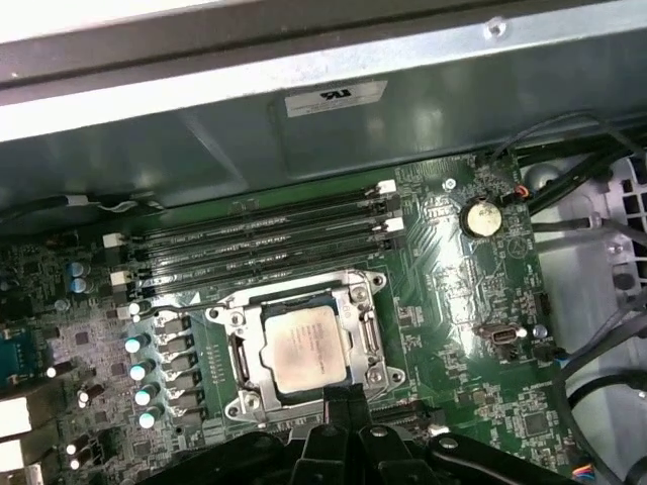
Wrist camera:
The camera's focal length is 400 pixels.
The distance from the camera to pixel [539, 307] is 23.0 centimetres.
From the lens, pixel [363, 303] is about 22.4 centimetres away.
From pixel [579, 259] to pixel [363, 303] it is 14.3 centimetres.
